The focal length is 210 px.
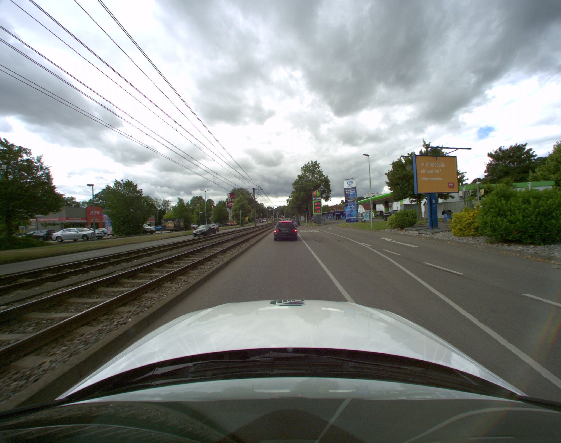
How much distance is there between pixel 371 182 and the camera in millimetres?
23235

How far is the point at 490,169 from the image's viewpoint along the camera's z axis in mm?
42231

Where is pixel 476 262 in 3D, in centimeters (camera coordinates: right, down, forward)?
(593, 130, 647)

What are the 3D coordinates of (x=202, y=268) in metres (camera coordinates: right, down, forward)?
(-2.59, 1.50, 6.61)

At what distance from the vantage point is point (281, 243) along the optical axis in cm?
1412

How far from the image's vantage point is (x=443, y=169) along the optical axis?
49.1 ft

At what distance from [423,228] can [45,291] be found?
18.5m

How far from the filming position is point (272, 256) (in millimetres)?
9191

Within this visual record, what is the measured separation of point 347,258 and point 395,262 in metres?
1.62

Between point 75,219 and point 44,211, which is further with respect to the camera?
point 75,219

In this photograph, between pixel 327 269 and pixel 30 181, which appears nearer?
pixel 327 269

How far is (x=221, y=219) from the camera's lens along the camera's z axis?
75.0m

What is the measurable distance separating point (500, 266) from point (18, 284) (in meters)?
12.6

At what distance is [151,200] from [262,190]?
1763cm

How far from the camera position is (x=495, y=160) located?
41.9 m

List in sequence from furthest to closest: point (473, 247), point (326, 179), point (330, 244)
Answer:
point (326, 179)
point (330, 244)
point (473, 247)

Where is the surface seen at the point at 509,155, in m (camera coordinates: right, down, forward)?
(42.76, -12.19, 39.87)

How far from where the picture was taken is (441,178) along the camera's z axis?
14.9 metres

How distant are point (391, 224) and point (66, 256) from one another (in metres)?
24.9

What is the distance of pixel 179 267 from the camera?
7158mm

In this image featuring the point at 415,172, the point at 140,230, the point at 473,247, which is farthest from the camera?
the point at 140,230

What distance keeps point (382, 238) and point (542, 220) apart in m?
7.81

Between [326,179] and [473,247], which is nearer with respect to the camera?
[473,247]
